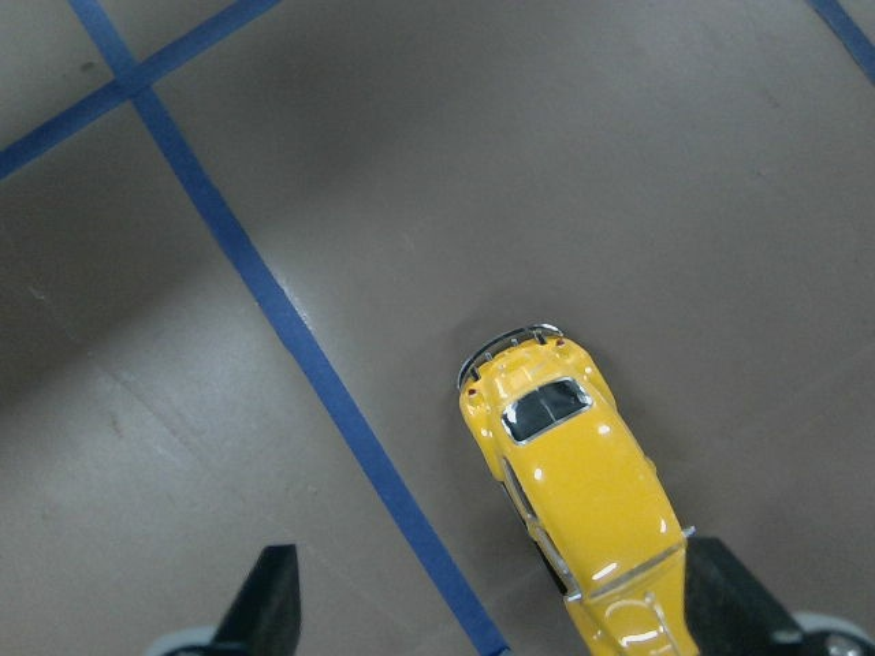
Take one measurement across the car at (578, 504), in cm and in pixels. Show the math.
Physical span ≈ 4.4 cm
Opposite edges: (527, 533), (652, 465)
Span in pixels = √((652 - 527)² + (533 - 465)²) = 142 px
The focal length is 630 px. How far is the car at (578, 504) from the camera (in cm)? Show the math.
Depth = focal length · physical span / span in pixels = 630 · 4.4 / 142 = 19.5 cm
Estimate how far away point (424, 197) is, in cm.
23.9
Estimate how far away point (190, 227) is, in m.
0.24
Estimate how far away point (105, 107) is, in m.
0.25
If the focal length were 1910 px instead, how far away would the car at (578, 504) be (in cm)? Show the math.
Depth = focal length · physical span / span in pixels = 1910 · 4.4 / 142 = 59.2 cm
